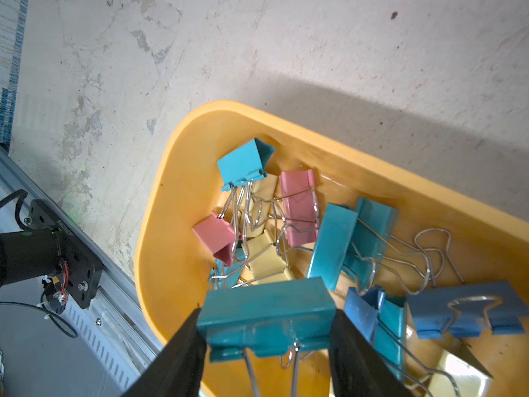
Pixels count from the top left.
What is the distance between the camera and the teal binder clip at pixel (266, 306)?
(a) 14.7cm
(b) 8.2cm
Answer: b
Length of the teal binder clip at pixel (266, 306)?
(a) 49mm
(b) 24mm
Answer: a
